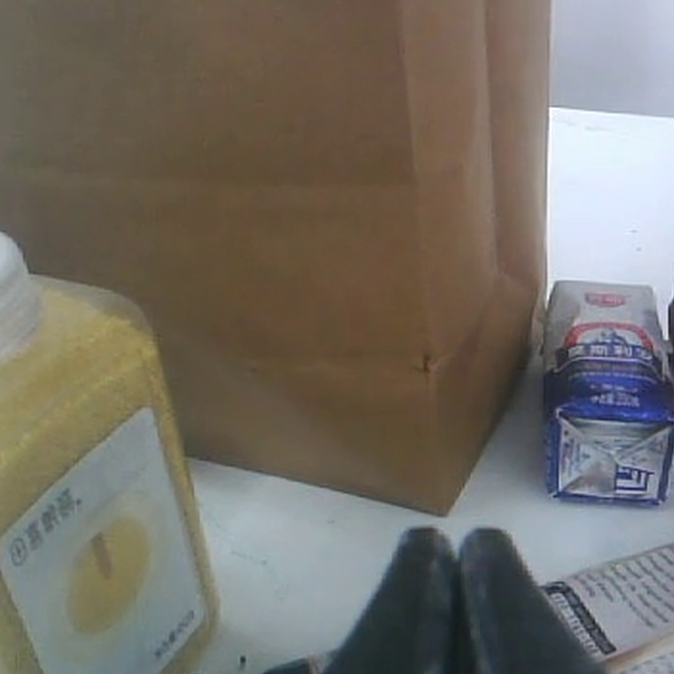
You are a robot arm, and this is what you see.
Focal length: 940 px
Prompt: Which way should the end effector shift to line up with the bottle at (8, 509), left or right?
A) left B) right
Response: A)

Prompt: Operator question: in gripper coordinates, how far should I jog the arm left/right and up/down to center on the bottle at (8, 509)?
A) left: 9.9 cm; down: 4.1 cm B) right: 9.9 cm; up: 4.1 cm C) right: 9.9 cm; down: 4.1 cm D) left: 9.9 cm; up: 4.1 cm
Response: A)

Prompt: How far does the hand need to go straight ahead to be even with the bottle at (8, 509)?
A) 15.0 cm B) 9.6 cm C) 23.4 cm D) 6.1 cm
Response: B)

